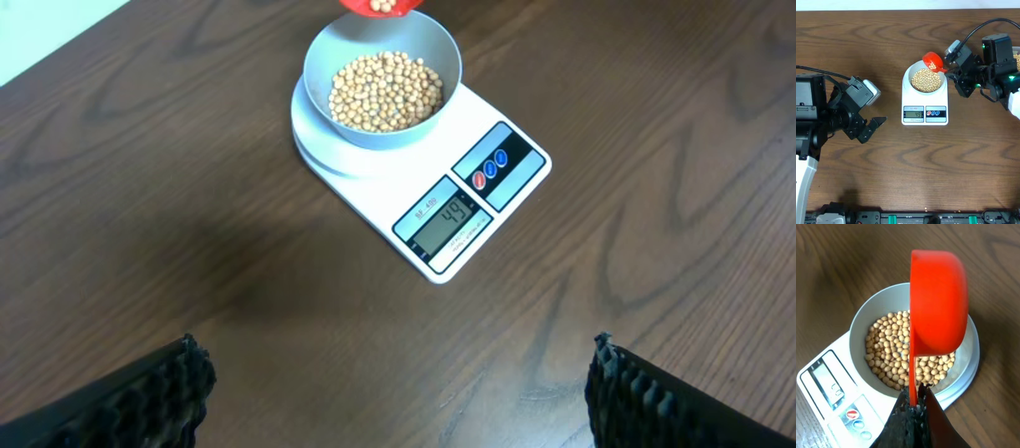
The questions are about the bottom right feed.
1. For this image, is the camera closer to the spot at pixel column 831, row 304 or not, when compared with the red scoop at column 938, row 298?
No.
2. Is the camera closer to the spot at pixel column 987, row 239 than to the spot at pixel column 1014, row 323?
No.
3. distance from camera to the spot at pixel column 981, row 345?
27.0 centimetres.
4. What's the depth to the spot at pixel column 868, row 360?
21.5 centimetres.
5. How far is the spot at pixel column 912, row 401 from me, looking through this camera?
8.3 centimetres.
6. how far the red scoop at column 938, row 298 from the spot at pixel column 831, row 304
25.9 centimetres.
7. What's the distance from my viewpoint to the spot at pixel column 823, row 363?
26.1 centimetres.
